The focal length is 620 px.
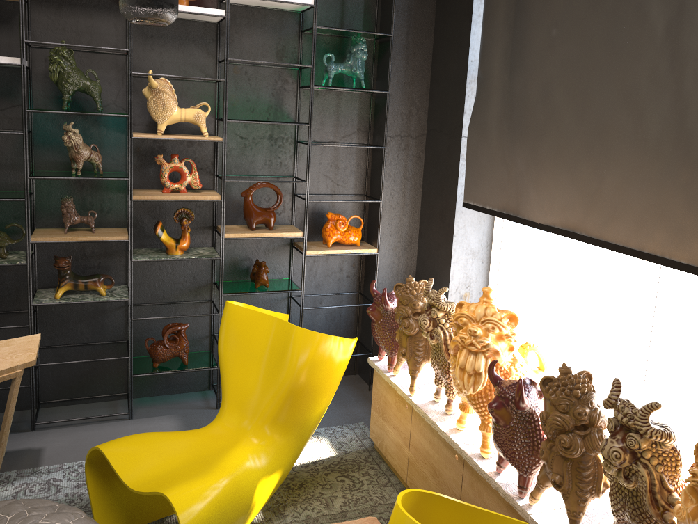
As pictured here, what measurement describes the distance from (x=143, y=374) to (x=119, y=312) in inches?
16.3

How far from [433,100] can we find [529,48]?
39.0 inches

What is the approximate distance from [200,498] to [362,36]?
2761 mm

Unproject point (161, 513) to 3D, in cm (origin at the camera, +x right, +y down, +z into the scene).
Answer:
(-82, 110, 278)

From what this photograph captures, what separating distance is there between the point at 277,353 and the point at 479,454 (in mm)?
932

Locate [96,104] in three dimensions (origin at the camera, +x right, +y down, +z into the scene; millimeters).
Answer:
(-1328, -829, 3181)

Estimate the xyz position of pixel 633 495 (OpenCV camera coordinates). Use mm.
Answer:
(774, 633, 1725)

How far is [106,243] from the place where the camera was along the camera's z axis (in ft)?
11.7

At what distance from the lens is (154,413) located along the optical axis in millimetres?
3699

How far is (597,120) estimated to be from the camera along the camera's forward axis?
101 inches

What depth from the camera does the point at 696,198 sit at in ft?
7.06

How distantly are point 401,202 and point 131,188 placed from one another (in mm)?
1675

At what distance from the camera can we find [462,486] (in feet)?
8.35

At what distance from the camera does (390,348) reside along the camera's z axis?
122 inches

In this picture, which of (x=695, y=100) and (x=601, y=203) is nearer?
(x=695, y=100)

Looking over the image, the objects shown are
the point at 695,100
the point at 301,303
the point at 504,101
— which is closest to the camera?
the point at 695,100

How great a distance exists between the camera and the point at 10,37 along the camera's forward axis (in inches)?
124

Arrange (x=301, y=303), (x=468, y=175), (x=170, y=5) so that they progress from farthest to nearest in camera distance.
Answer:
(x=170, y=5) → (x=301, y=303) → (x=468, y=175)

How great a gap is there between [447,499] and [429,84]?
284cm

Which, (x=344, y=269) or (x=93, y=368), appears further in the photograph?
(x=344, y=269)

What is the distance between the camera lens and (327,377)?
8.90ft

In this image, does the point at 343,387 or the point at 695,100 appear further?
the point at 343,387

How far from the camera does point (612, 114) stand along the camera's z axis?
249 cm
